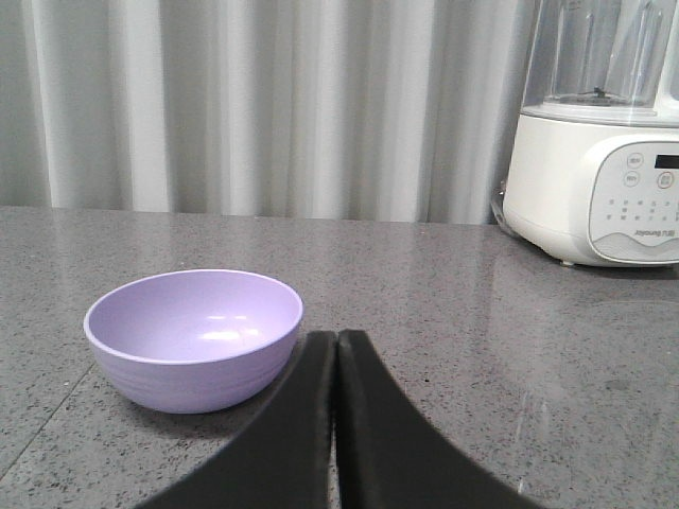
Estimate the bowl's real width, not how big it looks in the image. Something like 0.117 m.
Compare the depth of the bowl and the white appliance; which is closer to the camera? That would be the bowl.
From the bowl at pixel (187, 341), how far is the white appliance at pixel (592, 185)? Approximately 0.434 m.
